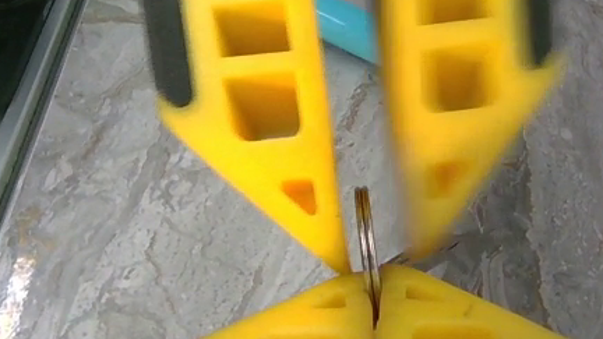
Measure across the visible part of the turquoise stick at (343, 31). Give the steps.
Actual size: about 3.3 cm
Opposite edges: (336, 46), (356, 6)
Size in pixels = sqrt((356 - 336)^2 + (46 - 6)^2) = 45 px
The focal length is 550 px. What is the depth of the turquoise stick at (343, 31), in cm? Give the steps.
Distance from the camera = focal length * actual size / size in pixels = 550 * 3.3 / 45 = 40.3 cm
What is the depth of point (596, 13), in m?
0.546
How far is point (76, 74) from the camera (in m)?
0.352
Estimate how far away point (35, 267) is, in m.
0.272
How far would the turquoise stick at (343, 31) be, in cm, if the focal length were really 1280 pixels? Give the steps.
Distance from the camera = focal length * actual size / size in pixels = 1280 * 3.3 / 45 = 93.9 cm
